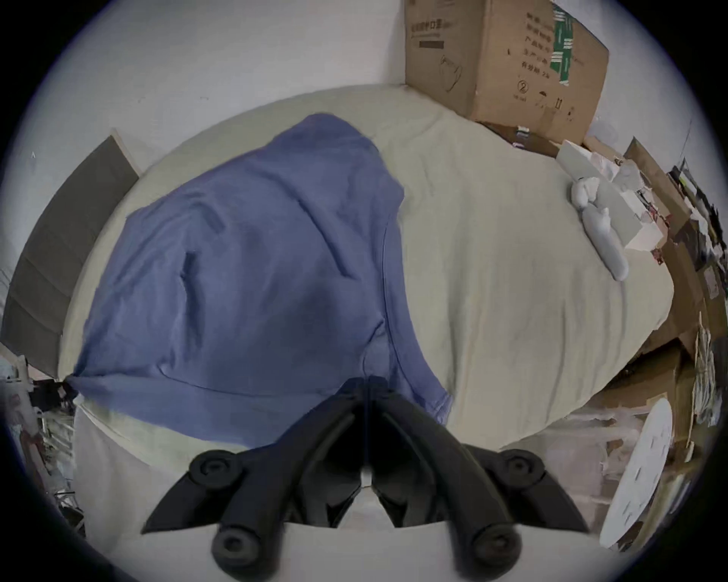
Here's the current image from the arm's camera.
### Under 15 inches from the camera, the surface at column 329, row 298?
Yes

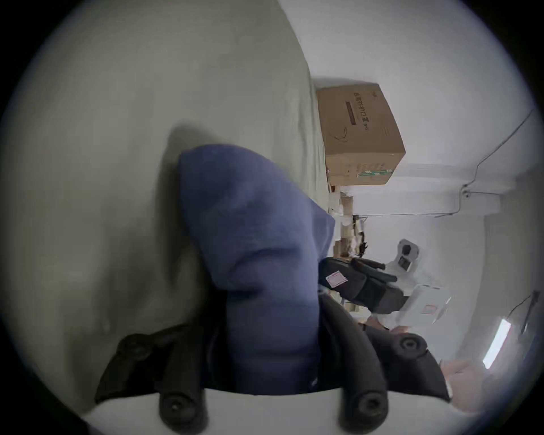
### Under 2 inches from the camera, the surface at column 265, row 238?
No

